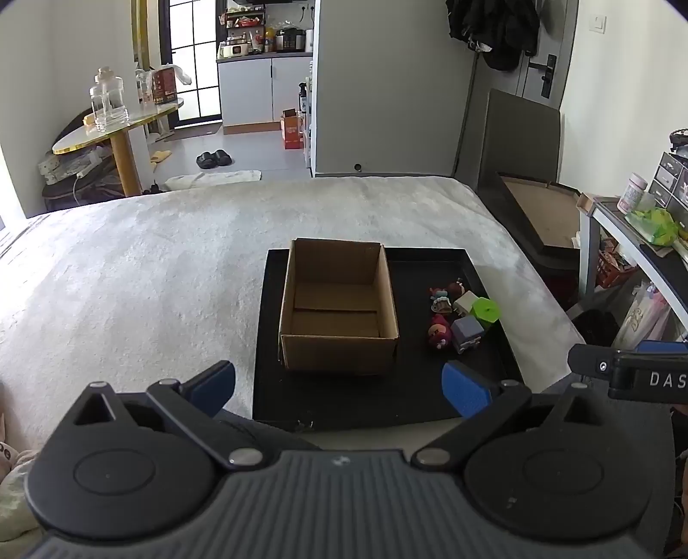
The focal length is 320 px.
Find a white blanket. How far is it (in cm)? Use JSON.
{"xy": [130, 293], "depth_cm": 55.1}
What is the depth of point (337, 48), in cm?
132.1
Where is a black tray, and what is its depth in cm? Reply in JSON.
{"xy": [290, 400], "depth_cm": 42.1}
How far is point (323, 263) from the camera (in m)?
0.520
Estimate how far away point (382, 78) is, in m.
1.460
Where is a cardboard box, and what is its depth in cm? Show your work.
Position in the image: (338, 321)
Endpoints: (336, 371), (344, 240)
Apparent size = sqrt((344 - 336)^2 + (371 - 240)^2) = 131 px
Physical size ≈ 20.1 cm
Depth = focal length * physical size / apparent size = 320 * 20.1 / 131 = 49.1 cm
